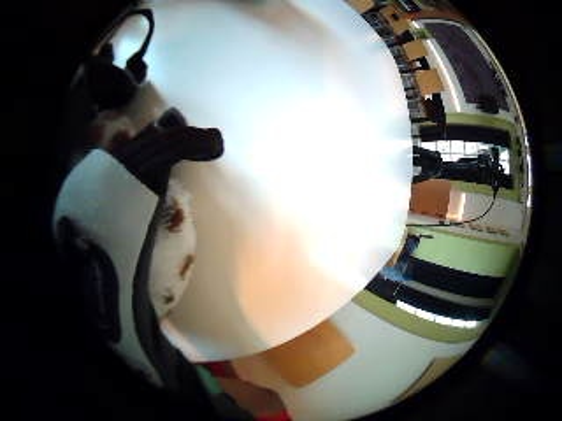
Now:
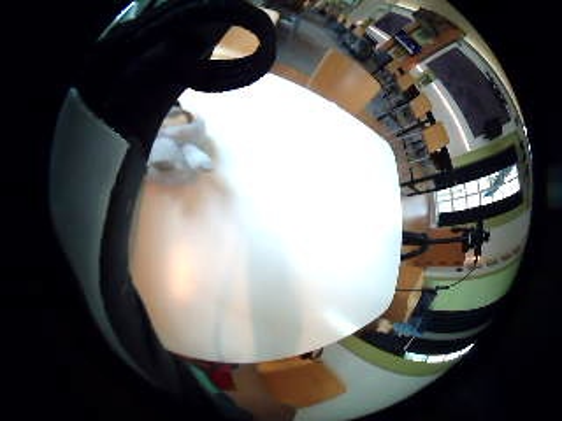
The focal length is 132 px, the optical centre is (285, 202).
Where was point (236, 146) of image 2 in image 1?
out of view
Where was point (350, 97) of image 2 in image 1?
out of view
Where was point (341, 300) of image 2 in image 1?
[385, 209]
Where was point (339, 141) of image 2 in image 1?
out of view
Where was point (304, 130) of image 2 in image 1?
out of view
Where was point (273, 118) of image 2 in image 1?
out of view
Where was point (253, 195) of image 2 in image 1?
out of view
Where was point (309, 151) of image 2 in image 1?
out of view
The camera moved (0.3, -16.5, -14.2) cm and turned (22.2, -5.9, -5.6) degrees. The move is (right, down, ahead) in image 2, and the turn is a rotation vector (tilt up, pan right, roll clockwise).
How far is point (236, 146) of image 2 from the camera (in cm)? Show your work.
Match in image 1: out of view, so can't triangulate
Depth ≈ 23.2 cm
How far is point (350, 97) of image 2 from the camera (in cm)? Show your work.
Match in image 1: out of view, so can't triangulate
Depth ≈ 60.3 cm
